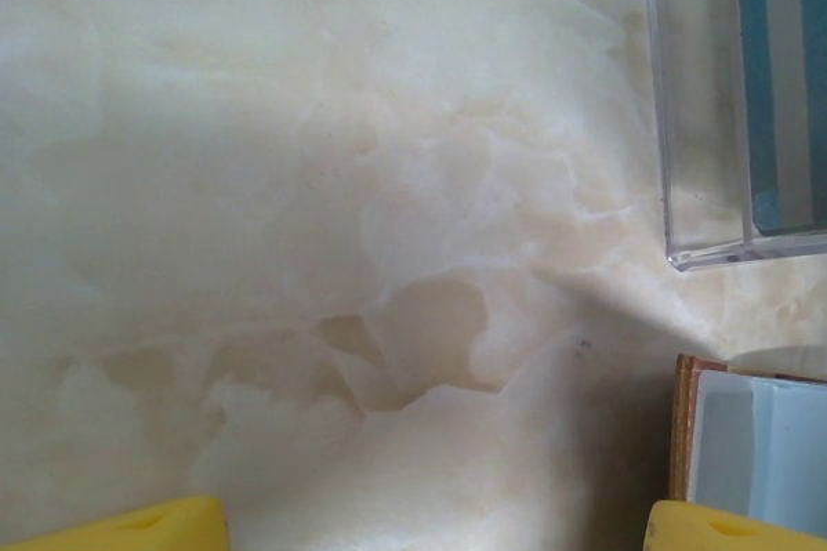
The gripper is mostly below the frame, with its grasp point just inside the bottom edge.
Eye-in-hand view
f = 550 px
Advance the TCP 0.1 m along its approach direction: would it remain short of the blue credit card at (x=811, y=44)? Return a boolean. false
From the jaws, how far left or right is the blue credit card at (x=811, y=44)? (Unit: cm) right 8.0 cm
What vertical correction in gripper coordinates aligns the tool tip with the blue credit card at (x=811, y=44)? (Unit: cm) up 7.6 cm
